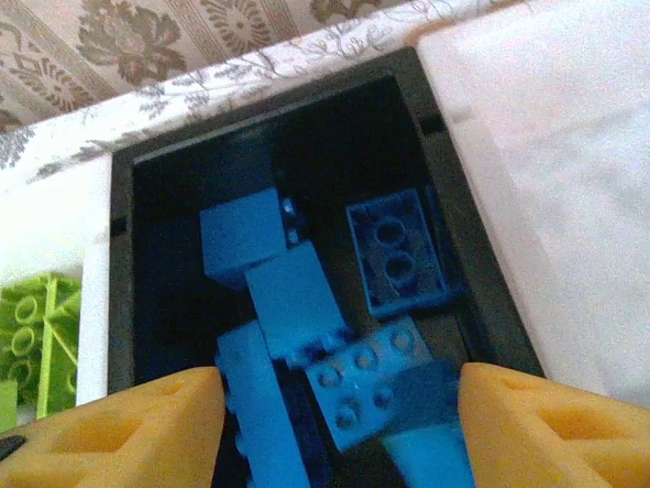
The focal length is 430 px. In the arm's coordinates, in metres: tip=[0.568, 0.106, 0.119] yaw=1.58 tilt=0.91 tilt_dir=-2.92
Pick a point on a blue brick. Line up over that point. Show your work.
Blue brick: pixel (366, 383)
Spot straight below the gripper: (392, 402)
Gap right in the image: about -0.009 m
Gap up in the image: about 0.006 m
Image right, in the arm's axes = (cos(yaw), sin(yaw)) = (cos(1.58), sin(1.58)) = (-0.009, 1.000)
Image up, in the arm's axes = (-sin(yaw), cos(yaw)) = (-1.000, -0.009)
Move = gap right * image right + gap up * image up = -0.009 * (-0.009, 1.000) + 0.006 * (-1.000, -0.009) = (-0.006, -0.009) m
Target = tip + move = (0.568, 0.106) + (-0.006, -0.009) = (0.562, 0.097) m
Distance to move = sqrt((-0.006)^2 + (-0.009)^2) = 0.011 m
Already lined up (within 0.02 m)? 0.011 < 0.02, so yes
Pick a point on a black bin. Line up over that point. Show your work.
Black bin: pixel (119, 290)
Spot straight below the gripper: (392, 402)
Gap right in the image: about -0.079 m
Gap up in the image: about 0.033 m
Image right, in the arm's axes = (cos(yaw), sin(yaw)) = (cos(1.58), sin(1.58)) = (-0.009, 1.000)
Image up, in the arm's axes = (-sin(yaw), cos(yaw)) = (-1.000, -0.009)
Move = gap right * image right + gap up * image up = -0.079 * (-0.009, 1.000) + 0.033 * (-1.000, -0.009) = (-0.032, -0.079) m
Target = tip + move = (0.568, 0.106) + (-0.032, -0.079) = (0.536, 0.027) m
Distance to move = sqrt((-0.032)^2 + (-0.079)^2) = 0.085 m
Already lined up (within 0.02 m)? 0.085 >= 0.02, so no
